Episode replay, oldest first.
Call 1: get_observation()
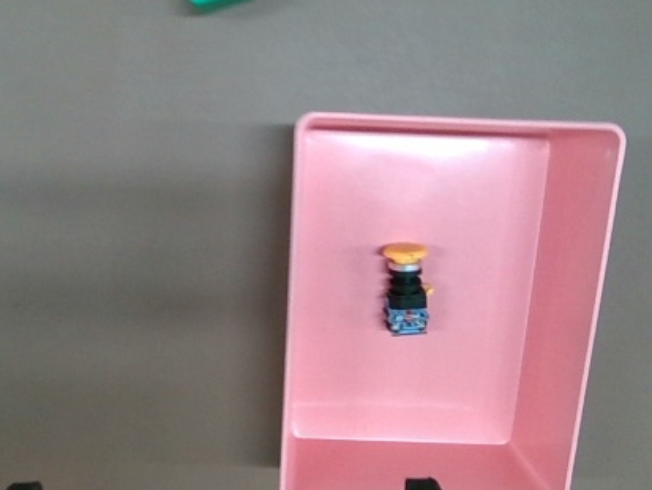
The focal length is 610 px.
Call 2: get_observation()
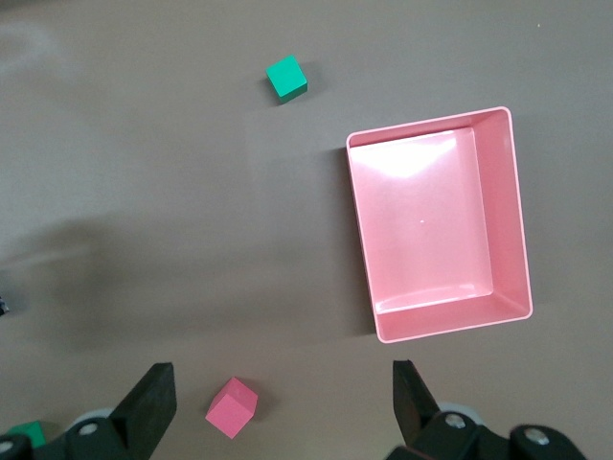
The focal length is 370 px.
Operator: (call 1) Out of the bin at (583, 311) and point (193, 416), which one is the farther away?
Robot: Point (193, 416)
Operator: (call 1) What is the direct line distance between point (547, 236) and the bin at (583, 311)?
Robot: 3.4 inches
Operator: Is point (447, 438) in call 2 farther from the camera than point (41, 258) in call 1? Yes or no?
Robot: No
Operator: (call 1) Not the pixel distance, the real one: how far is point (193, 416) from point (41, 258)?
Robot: 8.3 inches
